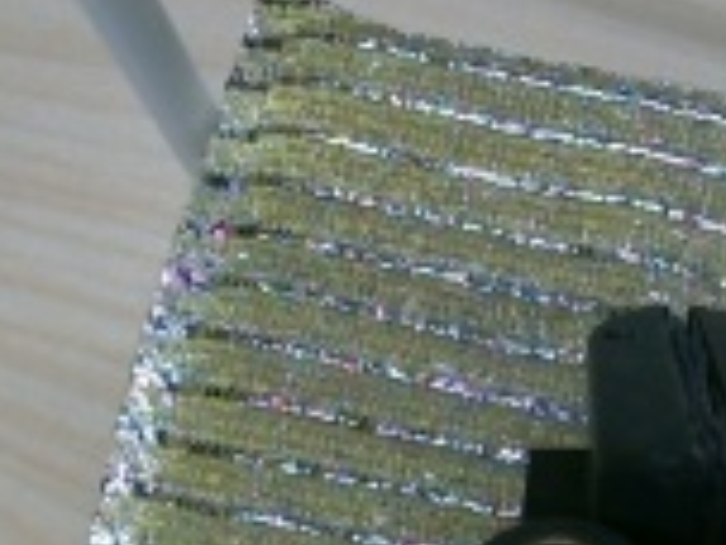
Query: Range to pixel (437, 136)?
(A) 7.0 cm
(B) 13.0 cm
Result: B
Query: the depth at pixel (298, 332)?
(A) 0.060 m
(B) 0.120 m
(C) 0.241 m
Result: B
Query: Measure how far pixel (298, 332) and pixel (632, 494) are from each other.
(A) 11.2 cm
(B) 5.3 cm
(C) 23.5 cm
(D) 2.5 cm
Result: B
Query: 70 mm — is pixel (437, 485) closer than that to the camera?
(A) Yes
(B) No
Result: B
